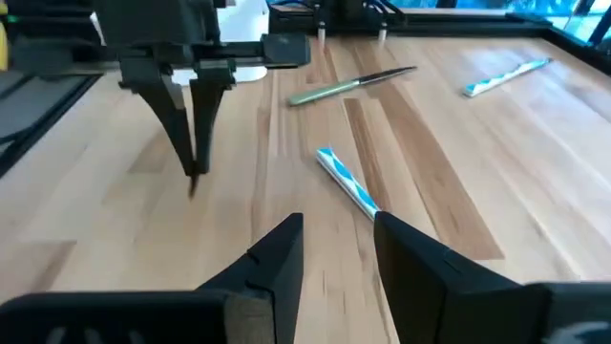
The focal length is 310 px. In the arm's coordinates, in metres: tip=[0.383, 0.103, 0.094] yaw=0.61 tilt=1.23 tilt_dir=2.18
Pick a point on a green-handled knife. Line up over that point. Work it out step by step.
Green-handled knife: pixel (306, 96)
Where the gripper would land: below the picture
Error right in the picture ≈ -0.016 m
Error up in the picture ≈ 0.272 m
Picture right, in the arm's axes = (cos(yaw), sin(yaw)) = (cos(0.61), sin(0.61)) = (0.820, 0.573)
Picture up, in the arm's axes = (-sin(yaw), cos(yaw)) = (-0.573, 0.820)
Move = error right × picture right + error up × picture up = -0.016 × (0.820, 0.573) + 0.272 × (-0.573, 0.820) = (-0.169, 0.214) m
Goal = tip + move = (0.383, 0.103) + (-0.169, 0.214) = (0.214, 0.317) m
Length of the move = √((-0.169)² + 0.214²) = 0.273 m
Lined up already (within 0.02 m)? 0.273 ≥ 0.02, so no
